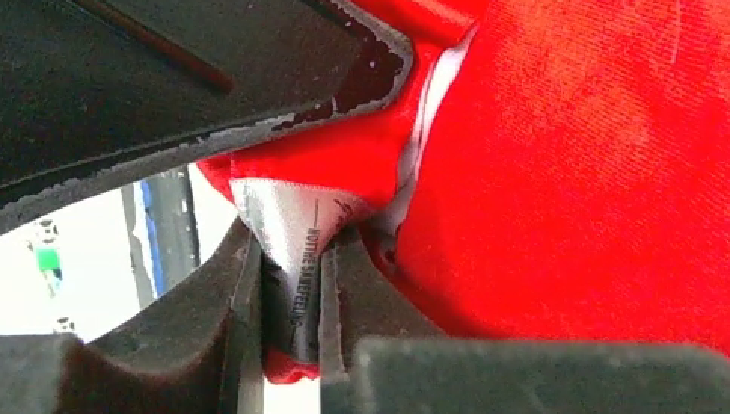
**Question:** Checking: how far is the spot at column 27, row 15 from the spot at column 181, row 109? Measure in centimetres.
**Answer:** 2.7 cm

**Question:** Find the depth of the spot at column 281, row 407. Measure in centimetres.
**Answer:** 24.3 cm

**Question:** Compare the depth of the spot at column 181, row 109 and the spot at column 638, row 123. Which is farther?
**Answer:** the spot at column 181, row 109

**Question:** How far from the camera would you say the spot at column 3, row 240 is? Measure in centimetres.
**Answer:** 96.4 cm

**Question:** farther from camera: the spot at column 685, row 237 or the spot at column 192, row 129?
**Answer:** the spot at column 192, row 129

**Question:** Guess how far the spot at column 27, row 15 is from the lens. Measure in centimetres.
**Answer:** 8.5 cm

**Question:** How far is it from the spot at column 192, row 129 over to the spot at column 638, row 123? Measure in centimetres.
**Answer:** 6.6 cm

